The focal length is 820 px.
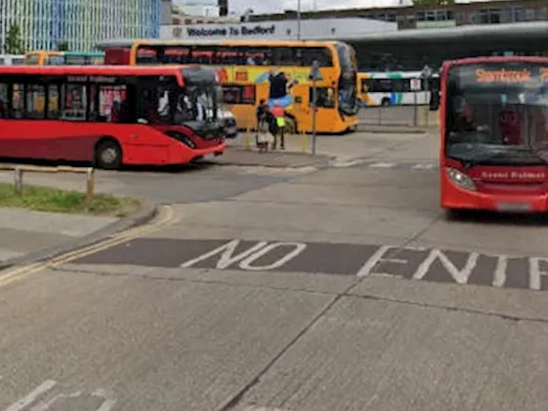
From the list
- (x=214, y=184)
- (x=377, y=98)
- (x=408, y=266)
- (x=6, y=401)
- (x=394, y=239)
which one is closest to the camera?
(x=6, y=401)

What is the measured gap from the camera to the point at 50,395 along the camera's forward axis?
5.33 metres

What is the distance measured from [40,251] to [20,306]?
2.74 m

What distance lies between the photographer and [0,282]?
29.0 feet

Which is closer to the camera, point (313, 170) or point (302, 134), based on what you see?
point (313, 170)

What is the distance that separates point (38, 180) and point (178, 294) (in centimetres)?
1256

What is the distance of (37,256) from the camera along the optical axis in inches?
400

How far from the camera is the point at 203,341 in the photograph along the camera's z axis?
6471 mm

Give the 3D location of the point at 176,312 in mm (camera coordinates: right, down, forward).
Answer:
(-856, 943, 7403)

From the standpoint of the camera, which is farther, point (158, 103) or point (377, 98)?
point (377, 98)

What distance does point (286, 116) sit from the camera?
3441cm

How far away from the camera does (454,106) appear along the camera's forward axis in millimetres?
13132

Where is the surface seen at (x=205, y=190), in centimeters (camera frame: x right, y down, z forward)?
(-145, -33, 1763)

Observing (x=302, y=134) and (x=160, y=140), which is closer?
(x=160, y=140)

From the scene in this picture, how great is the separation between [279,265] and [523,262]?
2.99m

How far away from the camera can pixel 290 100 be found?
1302 inches

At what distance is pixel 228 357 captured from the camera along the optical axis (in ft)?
19.8

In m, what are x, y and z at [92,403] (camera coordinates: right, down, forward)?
(-1.11, 1.21, 5.17)

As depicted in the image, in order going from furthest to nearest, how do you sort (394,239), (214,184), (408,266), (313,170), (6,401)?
(313,170)
(214,184)
(394,239)
(408,266)
(6,401)

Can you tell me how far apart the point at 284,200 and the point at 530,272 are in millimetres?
7118

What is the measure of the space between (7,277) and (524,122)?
8044 millimetres

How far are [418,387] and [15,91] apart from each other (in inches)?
773

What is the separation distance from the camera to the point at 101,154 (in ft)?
71.6
